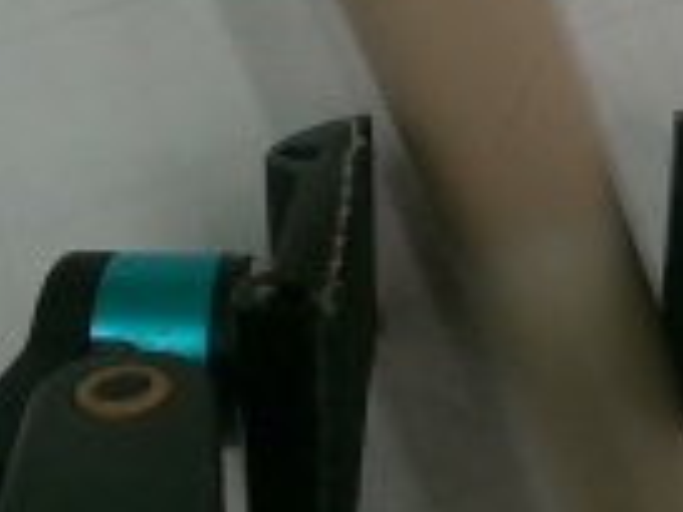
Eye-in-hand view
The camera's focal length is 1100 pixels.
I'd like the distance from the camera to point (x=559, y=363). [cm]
8.9 cm
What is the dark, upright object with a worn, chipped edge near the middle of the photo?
A gripper finger
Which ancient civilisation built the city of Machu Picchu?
Machu Picchu was built by the Inca civilisation.
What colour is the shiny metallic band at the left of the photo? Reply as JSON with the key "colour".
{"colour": "teal"}
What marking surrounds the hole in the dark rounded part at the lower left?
A brownish-gold ring
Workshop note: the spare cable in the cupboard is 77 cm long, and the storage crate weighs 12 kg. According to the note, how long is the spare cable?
The spare cable is 77 cm long.
